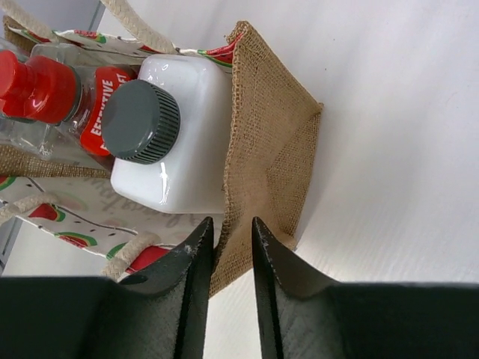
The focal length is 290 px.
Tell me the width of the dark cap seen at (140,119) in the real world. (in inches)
1.4

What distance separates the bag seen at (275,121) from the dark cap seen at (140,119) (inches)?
3.4

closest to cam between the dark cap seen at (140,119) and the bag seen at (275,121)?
dark cap

